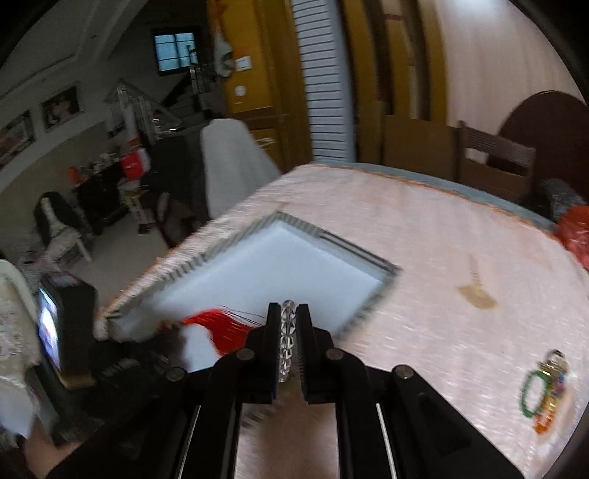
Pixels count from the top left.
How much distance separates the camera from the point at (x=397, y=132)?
~82.8 cm
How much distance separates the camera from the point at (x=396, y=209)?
~40.9 cm
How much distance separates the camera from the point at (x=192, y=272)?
~31.9 cm
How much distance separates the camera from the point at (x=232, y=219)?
~45.8 cm
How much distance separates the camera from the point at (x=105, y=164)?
~247.5 cm
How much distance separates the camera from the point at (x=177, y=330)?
~25.4 cm
